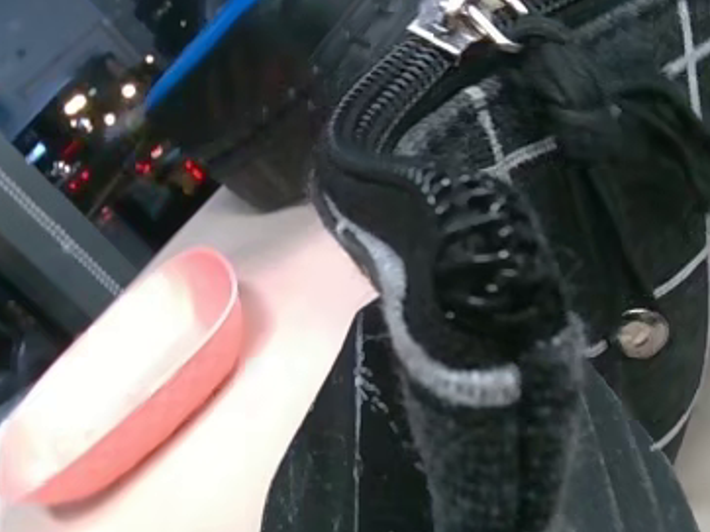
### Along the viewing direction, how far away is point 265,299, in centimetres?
42.1

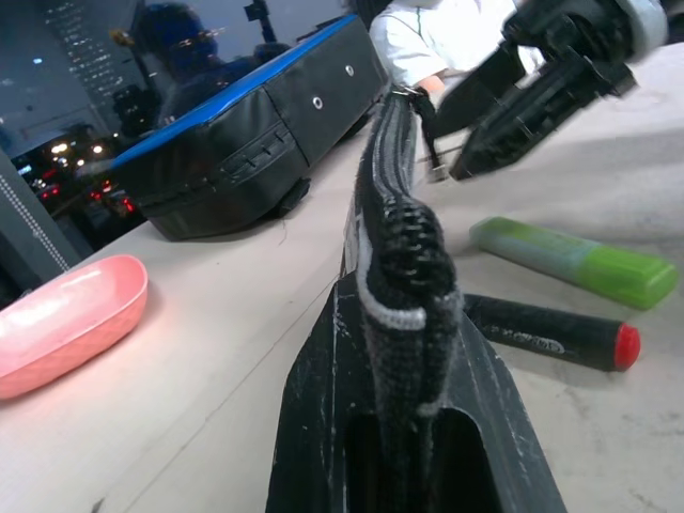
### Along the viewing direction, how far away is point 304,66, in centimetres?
44.7

